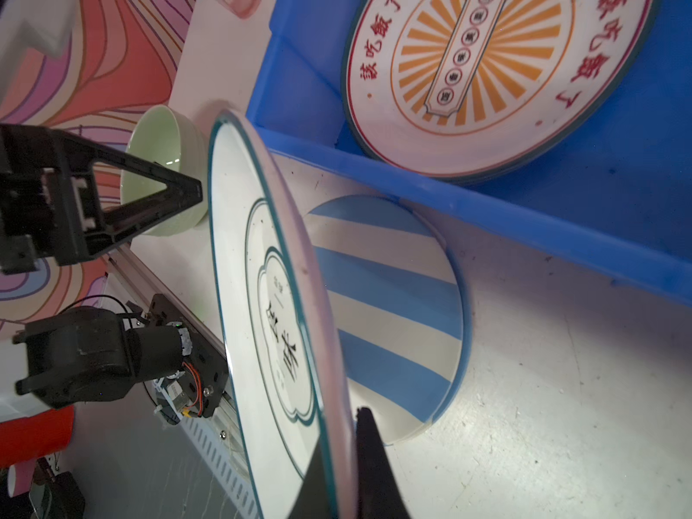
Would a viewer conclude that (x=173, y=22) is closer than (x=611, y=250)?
No

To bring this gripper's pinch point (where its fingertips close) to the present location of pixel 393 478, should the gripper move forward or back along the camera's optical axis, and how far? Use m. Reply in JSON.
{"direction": "back", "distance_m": 0.029}

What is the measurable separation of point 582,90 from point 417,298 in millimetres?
159

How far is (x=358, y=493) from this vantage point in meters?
0.061

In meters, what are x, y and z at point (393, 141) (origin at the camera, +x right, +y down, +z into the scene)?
(0.038, -0.090, 0.234)

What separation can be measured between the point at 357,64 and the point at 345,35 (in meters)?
0.027

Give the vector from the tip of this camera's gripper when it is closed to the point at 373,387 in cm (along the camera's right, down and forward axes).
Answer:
(2.3, 5.2, 15.3)

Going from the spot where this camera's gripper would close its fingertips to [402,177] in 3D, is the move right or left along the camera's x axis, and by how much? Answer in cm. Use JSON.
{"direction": "right", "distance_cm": 2.9}

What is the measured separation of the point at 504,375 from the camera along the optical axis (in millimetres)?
202

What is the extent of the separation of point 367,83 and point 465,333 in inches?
8.23

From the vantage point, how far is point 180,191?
0.674ft

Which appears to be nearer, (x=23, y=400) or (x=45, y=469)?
(x=23, y=400)

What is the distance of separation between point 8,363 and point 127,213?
209 millimetres

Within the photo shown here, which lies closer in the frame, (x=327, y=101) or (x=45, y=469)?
(x=327, y=101)

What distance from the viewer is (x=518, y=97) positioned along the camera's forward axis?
0.637 ft

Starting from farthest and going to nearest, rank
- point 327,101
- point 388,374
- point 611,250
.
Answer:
point 327,101, point 388,374, point 611,250

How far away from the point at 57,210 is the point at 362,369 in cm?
22.5

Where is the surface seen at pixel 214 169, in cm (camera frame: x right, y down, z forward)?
(-7.7, -4.9, 17.1)

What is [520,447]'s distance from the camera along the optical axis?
0.193 meters

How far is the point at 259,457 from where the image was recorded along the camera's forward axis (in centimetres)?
18.4

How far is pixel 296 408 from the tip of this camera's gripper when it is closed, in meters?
0.054

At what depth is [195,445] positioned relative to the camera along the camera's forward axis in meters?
0.377

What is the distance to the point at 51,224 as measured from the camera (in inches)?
6.61

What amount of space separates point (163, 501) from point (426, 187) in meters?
0.520

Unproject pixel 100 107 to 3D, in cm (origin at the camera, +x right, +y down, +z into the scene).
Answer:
(-41.4, -24.1, 49.3)

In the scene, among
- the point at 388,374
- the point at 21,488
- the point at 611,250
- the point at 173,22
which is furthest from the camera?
the point at 21,488

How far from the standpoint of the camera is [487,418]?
20.5 centimetres
